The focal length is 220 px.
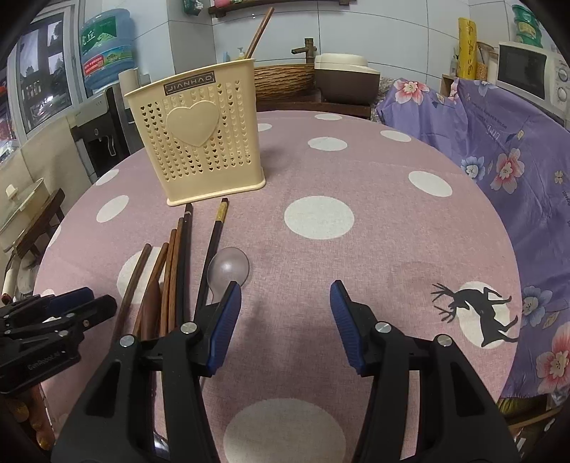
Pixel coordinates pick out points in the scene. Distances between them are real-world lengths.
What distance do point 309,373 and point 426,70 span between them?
1.377 metres

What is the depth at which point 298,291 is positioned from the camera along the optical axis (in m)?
0.162

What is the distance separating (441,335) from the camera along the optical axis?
2.49 inches

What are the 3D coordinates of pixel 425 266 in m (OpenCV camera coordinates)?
(0.125, 0.033, 0.165)

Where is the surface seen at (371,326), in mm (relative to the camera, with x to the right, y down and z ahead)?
(35, 39, 78)

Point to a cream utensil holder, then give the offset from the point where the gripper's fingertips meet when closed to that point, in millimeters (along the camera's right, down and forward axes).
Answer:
[200, 142], offset (-94, -131, 82)

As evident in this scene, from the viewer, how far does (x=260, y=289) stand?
0.165 m

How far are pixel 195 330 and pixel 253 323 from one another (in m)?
0.077

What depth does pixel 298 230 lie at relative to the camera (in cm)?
21.0

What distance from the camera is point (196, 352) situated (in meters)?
0.065

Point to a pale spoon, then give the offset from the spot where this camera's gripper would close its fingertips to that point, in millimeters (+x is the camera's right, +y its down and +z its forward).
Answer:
(228, 267), offset (-47, -6, 41)

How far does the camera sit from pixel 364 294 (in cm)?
15.4

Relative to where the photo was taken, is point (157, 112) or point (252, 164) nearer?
point (157, 112)

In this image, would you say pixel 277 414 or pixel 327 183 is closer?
pixel 277 414

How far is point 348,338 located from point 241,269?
4.28 inches

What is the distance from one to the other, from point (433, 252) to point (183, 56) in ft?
3.787

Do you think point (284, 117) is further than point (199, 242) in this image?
Yes

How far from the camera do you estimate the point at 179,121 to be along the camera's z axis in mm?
188

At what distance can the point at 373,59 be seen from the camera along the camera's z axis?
0.818 m
